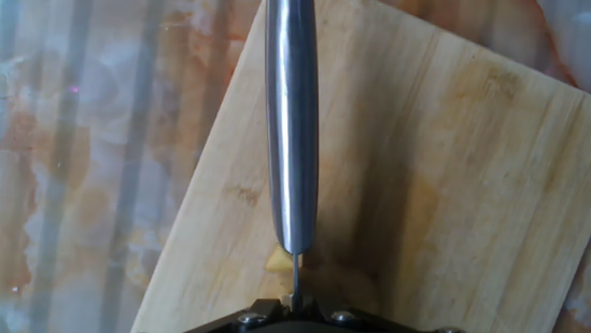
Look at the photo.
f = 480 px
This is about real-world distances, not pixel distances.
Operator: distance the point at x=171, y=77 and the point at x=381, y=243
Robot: 0.158 metres.
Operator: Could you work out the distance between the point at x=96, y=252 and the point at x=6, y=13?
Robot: 0.145 metres.
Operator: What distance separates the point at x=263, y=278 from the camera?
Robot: 0.280 metres.
